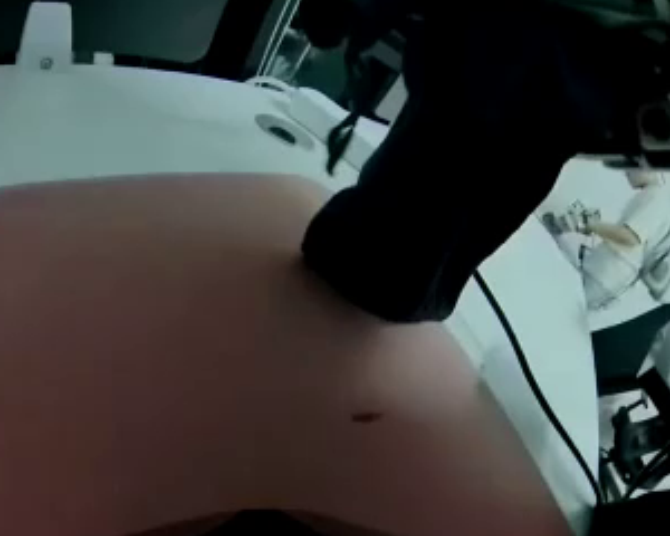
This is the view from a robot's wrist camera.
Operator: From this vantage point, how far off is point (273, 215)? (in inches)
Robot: About 8.4 inches
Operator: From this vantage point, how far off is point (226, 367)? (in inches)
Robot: About 4.6 inches
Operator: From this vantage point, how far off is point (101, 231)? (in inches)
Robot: About 5.0 inches
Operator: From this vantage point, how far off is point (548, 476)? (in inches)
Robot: About 8.7 inches
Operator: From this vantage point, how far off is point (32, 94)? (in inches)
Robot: About 6.8 inches
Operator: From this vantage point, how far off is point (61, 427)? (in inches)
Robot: About 2.7 inches
